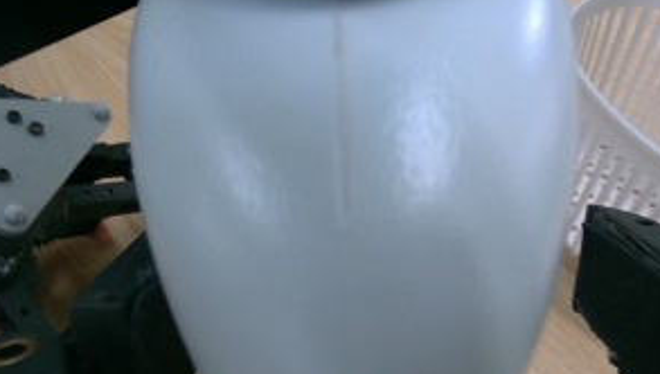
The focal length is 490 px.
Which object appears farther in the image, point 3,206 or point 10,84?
point 10,84

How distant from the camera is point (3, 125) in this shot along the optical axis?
0.166m

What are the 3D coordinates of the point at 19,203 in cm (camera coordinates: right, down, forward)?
(-9.9, 0.6, 16.2)

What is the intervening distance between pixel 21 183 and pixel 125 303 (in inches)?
4.85

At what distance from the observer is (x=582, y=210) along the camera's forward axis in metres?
0.217

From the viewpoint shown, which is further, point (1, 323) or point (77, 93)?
point (77, 93)

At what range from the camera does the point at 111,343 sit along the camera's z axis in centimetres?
6.6

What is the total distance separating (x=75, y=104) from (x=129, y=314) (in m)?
0.143

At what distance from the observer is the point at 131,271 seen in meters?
0.073

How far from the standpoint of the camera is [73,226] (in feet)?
0.763

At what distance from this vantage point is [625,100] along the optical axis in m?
0.274

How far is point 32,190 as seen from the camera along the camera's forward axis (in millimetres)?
165

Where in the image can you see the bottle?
(352, 215)

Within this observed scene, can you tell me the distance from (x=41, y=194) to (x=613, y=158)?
0.676ft

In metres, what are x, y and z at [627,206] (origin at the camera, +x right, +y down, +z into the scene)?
(0.119, 0.008, 0.189)

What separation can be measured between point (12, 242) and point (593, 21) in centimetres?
28.2

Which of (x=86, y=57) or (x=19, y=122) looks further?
(x=86, y=57)

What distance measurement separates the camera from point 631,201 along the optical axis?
0.186 m
